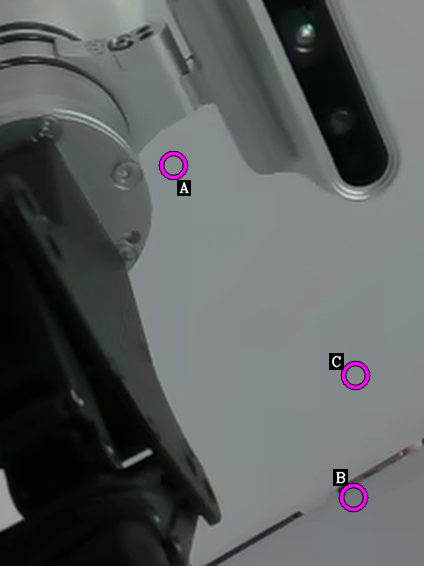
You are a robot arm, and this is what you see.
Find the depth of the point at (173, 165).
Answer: 0.856 meters.
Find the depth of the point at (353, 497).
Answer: 0.897 meters.
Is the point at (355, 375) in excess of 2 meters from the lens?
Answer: No.
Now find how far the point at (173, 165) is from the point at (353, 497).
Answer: 0.286 meters.
